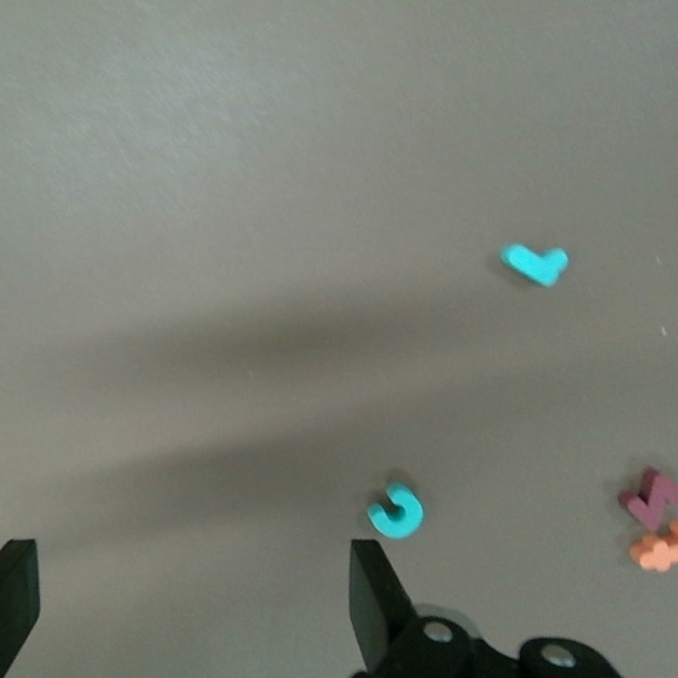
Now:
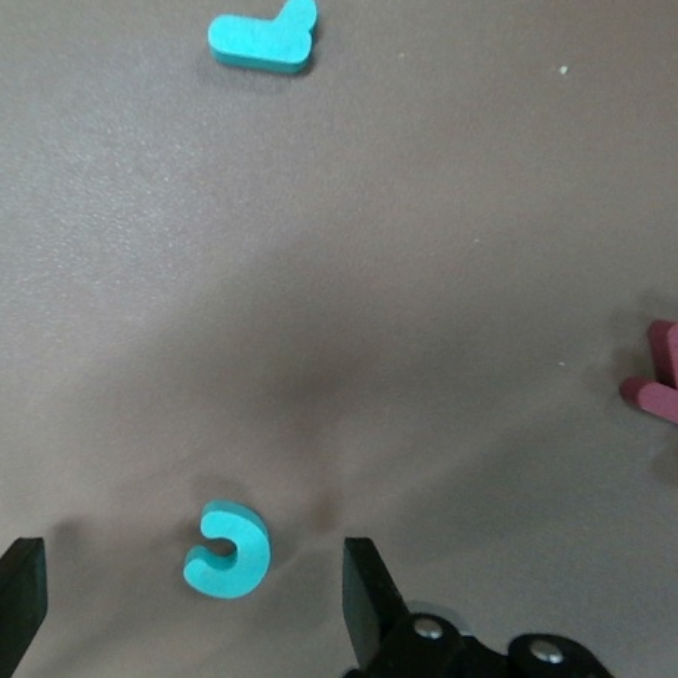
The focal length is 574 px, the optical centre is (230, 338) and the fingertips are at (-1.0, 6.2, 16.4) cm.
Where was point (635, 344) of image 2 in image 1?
[635, 476]
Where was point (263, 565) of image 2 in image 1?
[414, 525]
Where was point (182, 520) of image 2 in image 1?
[375, 488]
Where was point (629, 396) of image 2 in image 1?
[622, 500]
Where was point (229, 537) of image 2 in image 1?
[403, 506]
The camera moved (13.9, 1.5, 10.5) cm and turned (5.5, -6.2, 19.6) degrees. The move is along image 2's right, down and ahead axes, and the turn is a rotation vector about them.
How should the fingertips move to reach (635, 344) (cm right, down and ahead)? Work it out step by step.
Same point in image 1: (635, 476)
Lens distortion: small
Without the rotation = (635, 476) rotated by (-5.5, 6.2, -19.6) degrees = (780, 377)
Parallax in x = 780 - 635 = 145 px
Pixels from centre = 780 - 230 = 550 px
Depth = (focal length × move right - pixels from centre × move ahead) / parallax = (574 × 13.9 - 550 × 10.5) / 145 = (7978.6 - 5775) / 145 = 2203.6 / 145 = 15.2 cm
Right of the camera ≈ 10.9 cm
Down from the camera ≈ 0.2 cm
Offset = (right, down, depth) - fingertips = (10.9, 0.2, 15.2) - (-1.0, 6.2, 16.4) = (11.9, -6.0, -1.2) cm
Between the fingers? no
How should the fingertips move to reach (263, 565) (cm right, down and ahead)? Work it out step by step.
Same point in image 1: (414, 525)
Lens distortion: small
Without the rotation = (414, 525) rotated by (-5.5, 6.2, -19.6) degrees = (559, 507)
Parallax in x = 559 - 263 = 296 px
Pixels from centre = 559 - 230 = 329 px
Depth = (focal length × move right - pixels from centre × move ahead) / parallax = (574 × 13.9 - 329 × 10.5) / 296 = (7978.6 - 3454.5) / 296 = 4524.1 / 296 = 15.3 cm
Right of the camera = (x - centre x) × depth / focal length = (263 - 230) × 15.3 / 574 = 0.9 cm
Down from the camera = (y - centre y) × depth / focal length = (565 - 338) × 15.3 / 574 = 6.1 cm
Offset = (right, down, depth) - fingertips = (0.9, 6.1, 15.3) - (-1.0, 6.2, 16.4) = (1.9, -0.1, -1.1) cm
Between the fingers? yes
